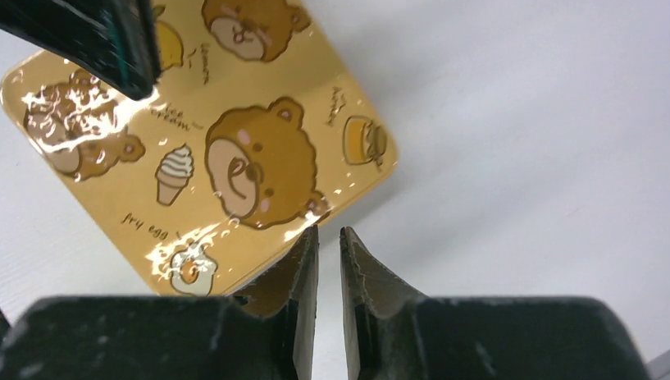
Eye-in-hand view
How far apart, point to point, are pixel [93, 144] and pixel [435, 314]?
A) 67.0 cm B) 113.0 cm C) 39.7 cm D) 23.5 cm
D

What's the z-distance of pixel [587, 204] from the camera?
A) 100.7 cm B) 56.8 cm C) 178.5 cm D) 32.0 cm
D

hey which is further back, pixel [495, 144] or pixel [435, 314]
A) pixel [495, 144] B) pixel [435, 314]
A

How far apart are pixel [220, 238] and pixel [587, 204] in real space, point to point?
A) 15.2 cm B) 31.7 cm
B

